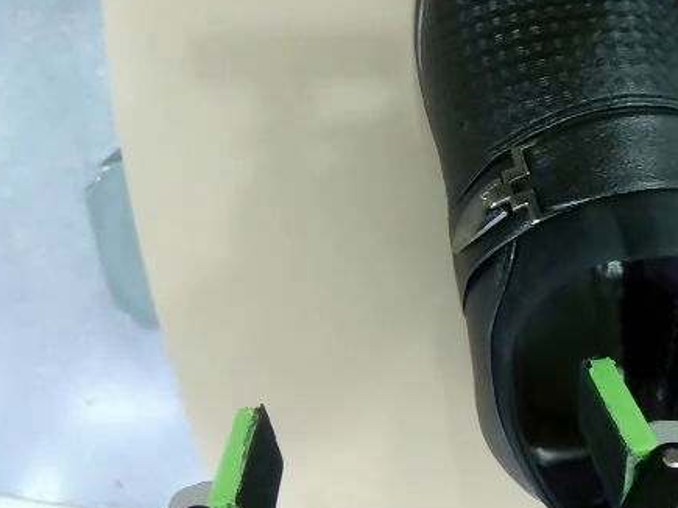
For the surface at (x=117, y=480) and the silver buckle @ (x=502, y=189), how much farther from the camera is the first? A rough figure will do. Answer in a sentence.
Relative to the silver buckle @ (x=502, y=189), the surface at (x=117, y=480) is further back by 126 cm.
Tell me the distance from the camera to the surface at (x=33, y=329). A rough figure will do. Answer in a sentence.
The camera sees the surface at (x=33, y=329) at a depth of 126 cm.
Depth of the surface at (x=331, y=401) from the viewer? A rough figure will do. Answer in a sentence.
The surface at (x=331, y=401) has a depth from the camera of 26 cm.
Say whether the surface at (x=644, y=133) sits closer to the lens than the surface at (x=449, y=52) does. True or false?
True
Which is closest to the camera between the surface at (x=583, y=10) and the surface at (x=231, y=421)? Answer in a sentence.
Between the surface at (x=231, y=421) and the surface at (x=583, y=10), the nearer to the camera turns out to be the surface at (x=583, y=10).
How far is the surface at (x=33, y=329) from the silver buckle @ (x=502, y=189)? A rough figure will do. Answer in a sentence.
A string stretched from the surface at (x=33, y=329) to the silver buckle @ (x=502, y=189) would measure 139 cm.
